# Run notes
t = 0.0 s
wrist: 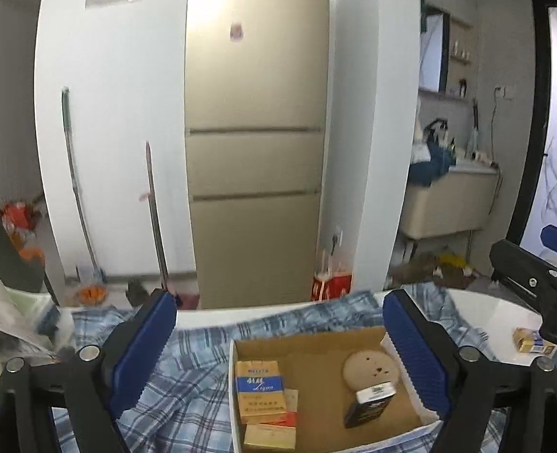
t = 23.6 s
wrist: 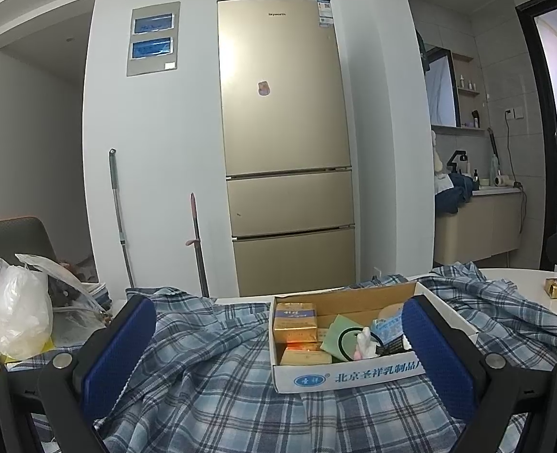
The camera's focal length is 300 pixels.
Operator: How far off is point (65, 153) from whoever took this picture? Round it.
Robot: Point (65, 153) sits about 287 cm away.
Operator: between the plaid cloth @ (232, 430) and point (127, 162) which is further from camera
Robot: Point (127, 162) is deeper.
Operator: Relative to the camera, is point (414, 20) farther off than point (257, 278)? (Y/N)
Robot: Y
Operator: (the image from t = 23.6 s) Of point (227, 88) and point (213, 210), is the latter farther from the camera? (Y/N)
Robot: Y
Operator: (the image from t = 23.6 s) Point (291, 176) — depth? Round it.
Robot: I'd say 119 cm.
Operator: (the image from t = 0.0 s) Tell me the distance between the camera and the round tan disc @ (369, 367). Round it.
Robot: 38 cm.
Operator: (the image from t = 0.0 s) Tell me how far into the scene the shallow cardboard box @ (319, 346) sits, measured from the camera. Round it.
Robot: Its depth is about 41 cm.
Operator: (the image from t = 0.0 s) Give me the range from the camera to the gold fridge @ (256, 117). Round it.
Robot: Close to 100 cm.
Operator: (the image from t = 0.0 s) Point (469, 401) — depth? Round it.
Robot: The camera is 5 cm from point (469, 401).
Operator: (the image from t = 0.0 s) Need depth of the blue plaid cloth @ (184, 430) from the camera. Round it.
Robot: Depth: 28 cm.
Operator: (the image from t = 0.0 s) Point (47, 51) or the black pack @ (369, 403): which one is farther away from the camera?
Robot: I'd go with point (47, 51).
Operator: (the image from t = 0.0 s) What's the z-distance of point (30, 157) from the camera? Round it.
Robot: The camera is 246 cm from point (30, 157).
